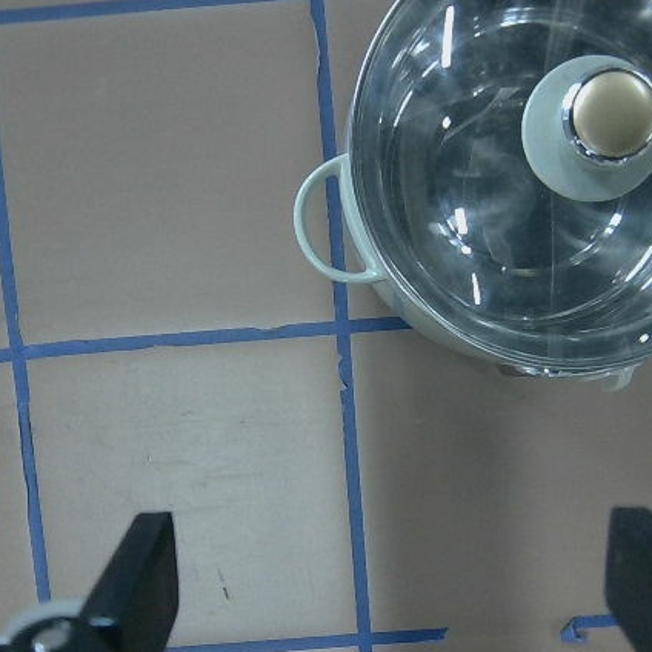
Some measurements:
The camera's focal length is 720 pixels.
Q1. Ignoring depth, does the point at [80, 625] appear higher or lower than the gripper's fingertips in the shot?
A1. lower

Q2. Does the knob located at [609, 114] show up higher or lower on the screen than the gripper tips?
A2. higher

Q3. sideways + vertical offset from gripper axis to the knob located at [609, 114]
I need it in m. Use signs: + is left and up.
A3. (-0.103, 0.109)

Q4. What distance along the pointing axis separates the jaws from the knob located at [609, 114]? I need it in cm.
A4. 18.3

